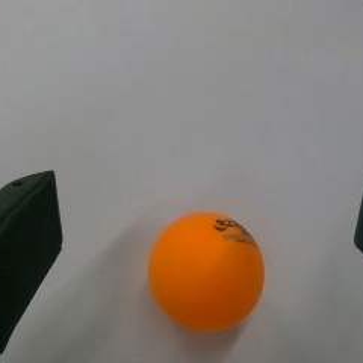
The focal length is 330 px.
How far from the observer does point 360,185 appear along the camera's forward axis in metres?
0.18

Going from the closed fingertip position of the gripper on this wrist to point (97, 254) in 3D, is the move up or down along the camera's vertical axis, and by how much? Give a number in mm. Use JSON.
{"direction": "down", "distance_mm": 23}

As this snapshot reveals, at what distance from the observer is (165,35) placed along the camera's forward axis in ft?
0.73

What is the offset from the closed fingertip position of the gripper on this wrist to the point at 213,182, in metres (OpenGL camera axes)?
(0.009, 0.007, -0.050)

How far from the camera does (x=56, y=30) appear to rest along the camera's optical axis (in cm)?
21.0

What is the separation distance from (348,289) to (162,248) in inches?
3.51

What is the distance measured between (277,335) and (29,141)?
0.14 m

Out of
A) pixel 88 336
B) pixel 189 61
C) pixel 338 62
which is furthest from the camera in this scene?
pixel 338 62

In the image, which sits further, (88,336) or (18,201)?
(88,336)

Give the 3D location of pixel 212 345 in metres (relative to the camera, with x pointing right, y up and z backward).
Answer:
(0.011, -0.061, -0.122)

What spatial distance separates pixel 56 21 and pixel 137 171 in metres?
0.13

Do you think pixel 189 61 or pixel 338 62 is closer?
pixel 189 61

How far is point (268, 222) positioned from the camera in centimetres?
15.6

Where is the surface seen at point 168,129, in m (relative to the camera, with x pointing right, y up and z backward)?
(-0.007, 0.028, -0.178)

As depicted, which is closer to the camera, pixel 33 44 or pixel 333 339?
pixel 333 339

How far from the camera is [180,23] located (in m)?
0.23

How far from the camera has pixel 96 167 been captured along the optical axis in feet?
0.52

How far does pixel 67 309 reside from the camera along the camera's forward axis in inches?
4.77

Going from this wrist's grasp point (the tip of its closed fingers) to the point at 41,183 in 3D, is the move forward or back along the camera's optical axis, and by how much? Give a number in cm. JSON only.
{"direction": "back", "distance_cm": 2.7}

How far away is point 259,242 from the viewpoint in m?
0.15

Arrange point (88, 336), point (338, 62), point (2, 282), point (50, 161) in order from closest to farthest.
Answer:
1. point (2, 282)
2. point (88, 336)
3. point (50, 161)
4. point (338, 62)

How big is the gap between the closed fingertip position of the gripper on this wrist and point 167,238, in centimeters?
1.7

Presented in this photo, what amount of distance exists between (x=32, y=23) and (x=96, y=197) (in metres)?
0.14

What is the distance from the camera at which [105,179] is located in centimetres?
15.5

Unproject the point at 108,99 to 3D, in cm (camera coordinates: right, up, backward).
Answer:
(-4.1, 4.6, -18.3)

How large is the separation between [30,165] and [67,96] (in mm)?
49

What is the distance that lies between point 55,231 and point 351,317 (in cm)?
12.3
